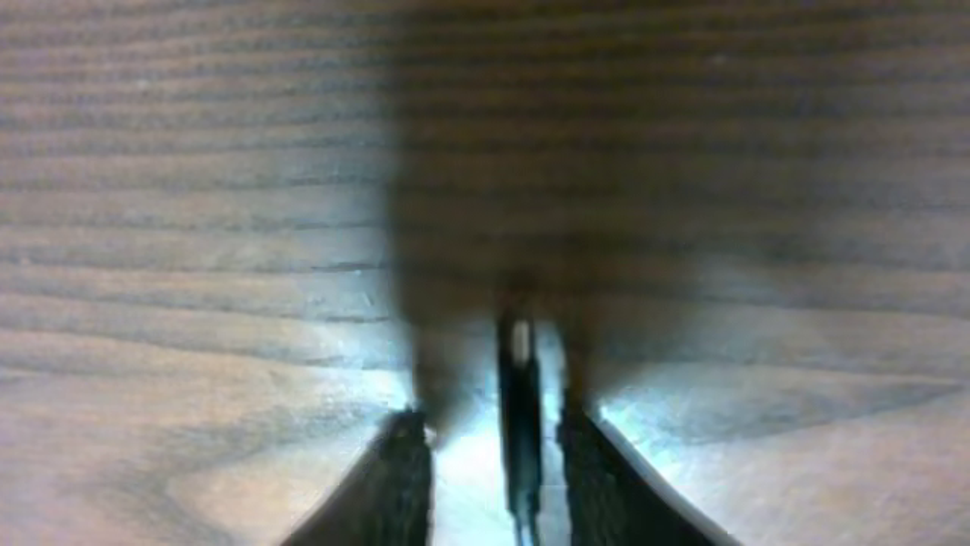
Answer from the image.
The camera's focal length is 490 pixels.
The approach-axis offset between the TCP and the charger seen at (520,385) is 6 mm.
